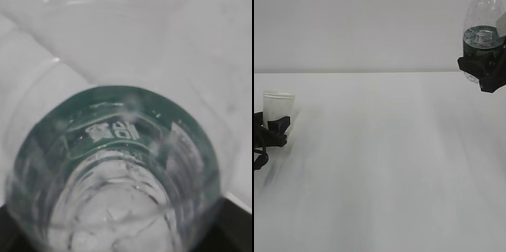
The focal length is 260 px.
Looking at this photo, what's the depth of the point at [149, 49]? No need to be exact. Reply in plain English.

Roughly 0.46 m from the viewpoint.

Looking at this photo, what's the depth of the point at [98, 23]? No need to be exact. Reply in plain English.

0.47 m or so.

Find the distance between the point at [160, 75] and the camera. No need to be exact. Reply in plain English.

Its depth is about 0.46 m.

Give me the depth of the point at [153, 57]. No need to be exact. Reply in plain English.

The point at [153, 57] sits about 0.46 m away.

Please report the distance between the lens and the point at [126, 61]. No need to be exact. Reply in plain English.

The camera is 0.47 m from the point at [126, 61].

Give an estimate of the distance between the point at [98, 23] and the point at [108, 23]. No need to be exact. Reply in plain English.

Looks like 0.02 m.

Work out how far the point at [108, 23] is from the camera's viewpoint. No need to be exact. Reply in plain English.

I'd estimate 0.47 m.

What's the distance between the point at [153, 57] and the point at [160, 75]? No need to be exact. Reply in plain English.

Looks like 0.03 m.

